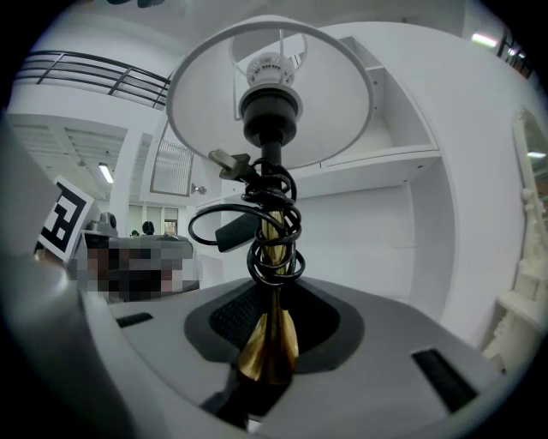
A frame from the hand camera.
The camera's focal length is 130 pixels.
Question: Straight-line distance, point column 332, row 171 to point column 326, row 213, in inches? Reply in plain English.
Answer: It comes to 10.5 inches.

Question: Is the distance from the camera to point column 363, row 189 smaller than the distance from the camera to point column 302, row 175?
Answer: No

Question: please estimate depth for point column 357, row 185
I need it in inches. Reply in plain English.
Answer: About 15.4 inches.

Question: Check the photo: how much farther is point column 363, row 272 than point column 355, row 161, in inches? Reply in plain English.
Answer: Just about 7.0 inches.

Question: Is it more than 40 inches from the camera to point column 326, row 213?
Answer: No

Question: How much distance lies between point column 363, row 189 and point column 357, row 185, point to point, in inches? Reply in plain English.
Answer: I get 2.6 inches.

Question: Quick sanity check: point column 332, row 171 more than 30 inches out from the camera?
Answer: No

